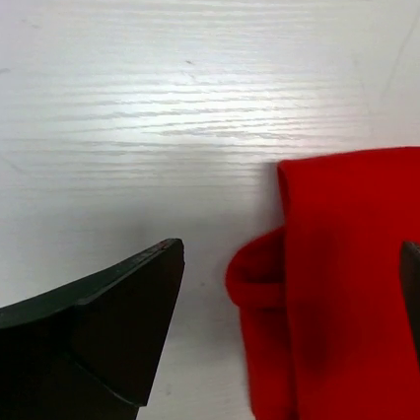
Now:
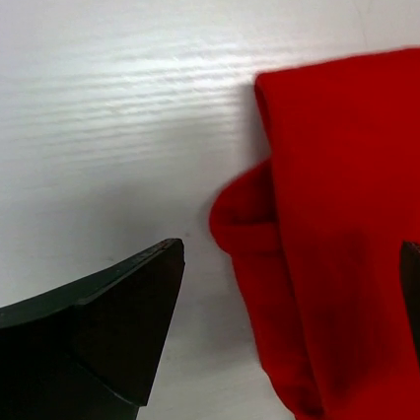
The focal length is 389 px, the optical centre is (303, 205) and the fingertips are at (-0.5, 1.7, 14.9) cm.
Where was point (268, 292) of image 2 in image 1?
[269, 345]
